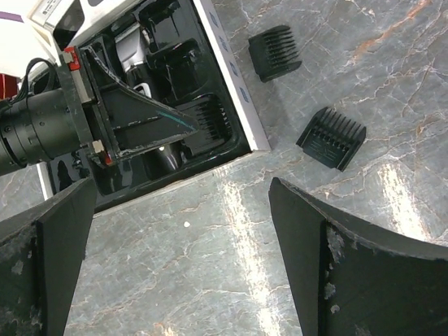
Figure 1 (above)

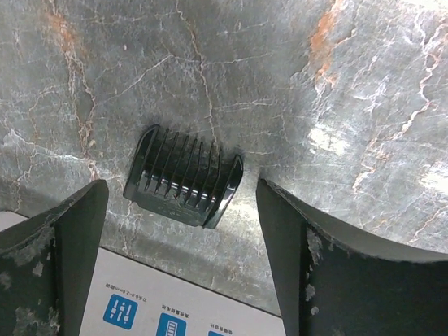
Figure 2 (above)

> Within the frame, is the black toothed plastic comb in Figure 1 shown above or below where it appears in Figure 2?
above
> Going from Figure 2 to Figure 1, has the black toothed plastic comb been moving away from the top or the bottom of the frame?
the bottom
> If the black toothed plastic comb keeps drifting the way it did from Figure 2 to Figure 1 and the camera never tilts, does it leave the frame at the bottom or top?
top
